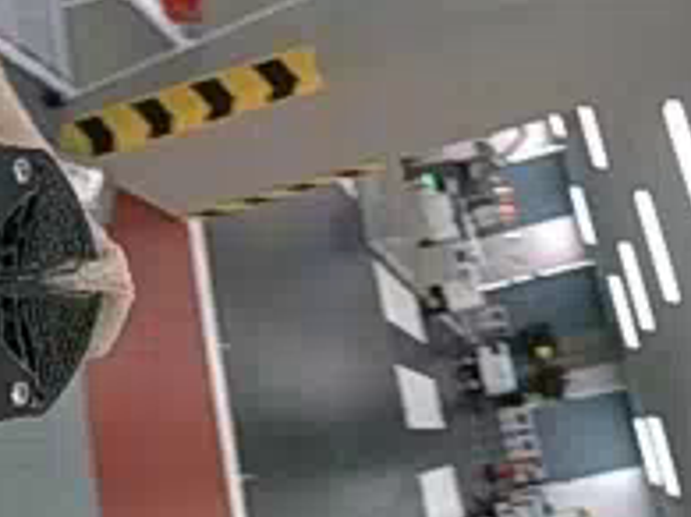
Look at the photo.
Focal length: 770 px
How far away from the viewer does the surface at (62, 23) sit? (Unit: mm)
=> It's about 2315 mm away.
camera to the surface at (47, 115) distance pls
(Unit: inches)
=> 88.4 in from the camera.
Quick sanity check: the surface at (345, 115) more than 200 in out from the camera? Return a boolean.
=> False
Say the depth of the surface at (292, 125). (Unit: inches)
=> 92.8 in or so.
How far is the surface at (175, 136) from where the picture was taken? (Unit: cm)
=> Depth: 230.1 cm.
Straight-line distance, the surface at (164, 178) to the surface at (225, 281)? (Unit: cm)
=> My estimate is 84.7 cm.
